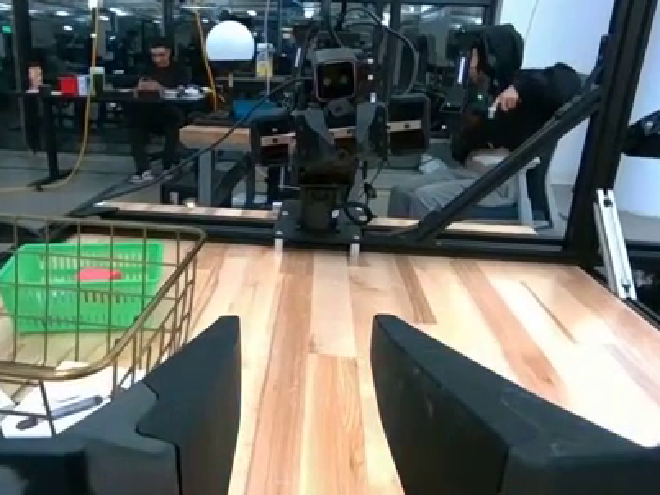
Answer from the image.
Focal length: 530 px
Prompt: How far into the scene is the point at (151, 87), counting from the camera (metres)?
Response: 4.067 meters

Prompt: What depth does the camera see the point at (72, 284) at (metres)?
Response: 0.469 meters

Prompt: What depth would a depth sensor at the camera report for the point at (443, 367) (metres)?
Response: 0.082 meters

